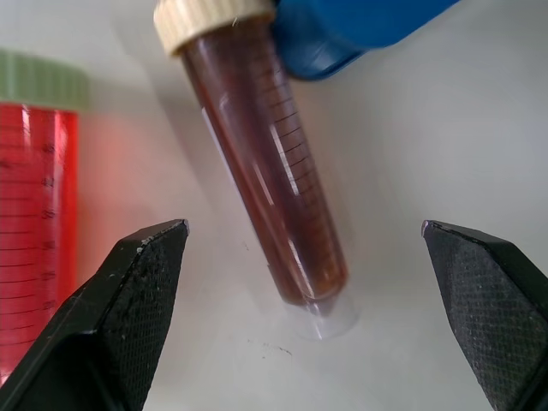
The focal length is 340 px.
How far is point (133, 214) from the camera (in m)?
0.118
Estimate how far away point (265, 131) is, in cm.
10.1
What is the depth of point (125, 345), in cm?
6.2
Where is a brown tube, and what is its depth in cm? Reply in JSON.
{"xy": [236, 73], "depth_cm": 9.5}
